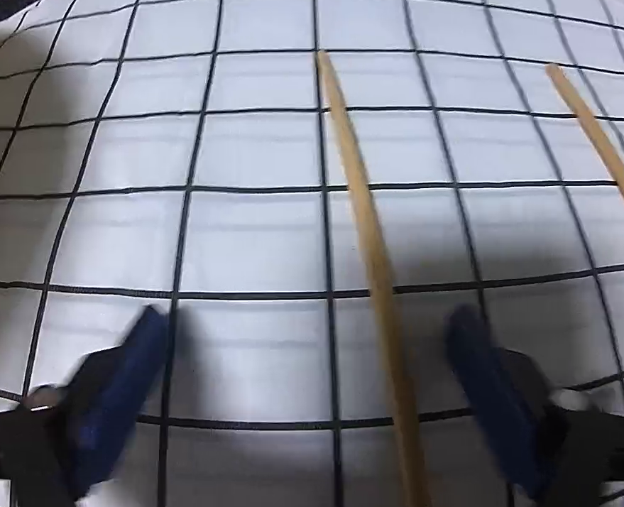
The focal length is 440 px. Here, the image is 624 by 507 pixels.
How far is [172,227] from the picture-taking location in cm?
14.0

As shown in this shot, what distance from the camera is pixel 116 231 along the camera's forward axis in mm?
139

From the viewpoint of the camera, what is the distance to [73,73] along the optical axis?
176 mm

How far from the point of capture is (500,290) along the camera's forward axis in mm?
130

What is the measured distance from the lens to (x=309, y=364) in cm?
12.0

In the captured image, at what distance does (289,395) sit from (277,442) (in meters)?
0.014

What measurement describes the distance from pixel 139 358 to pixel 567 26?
263mm

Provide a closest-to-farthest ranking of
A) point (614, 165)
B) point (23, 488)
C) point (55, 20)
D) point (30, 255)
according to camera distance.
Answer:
point (23, 488), point (30, 255), point (614, 165), point (55, 20)

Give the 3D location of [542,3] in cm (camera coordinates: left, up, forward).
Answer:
(-13.7, 14.1, 19.7)

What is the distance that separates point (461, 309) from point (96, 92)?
0.175 m

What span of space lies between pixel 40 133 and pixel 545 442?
20.7cm

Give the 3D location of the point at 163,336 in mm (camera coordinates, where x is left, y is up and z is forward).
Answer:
(40, -23, 112)

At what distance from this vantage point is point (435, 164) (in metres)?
0.153

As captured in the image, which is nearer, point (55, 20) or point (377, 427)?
point (377, 427)

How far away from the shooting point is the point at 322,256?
13.6 centimetres

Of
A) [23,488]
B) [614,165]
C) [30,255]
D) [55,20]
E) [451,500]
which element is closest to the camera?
[23,488]

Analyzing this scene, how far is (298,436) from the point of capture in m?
0.111

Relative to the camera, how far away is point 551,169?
0.153 meters

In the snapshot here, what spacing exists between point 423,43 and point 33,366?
211mm

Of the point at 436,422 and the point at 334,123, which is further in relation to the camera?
the point at 334,123

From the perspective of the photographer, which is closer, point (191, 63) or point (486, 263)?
point (486, 263)

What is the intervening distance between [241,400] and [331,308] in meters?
0.037

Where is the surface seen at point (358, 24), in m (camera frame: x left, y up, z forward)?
(-0.023, 0.110, 0.189)
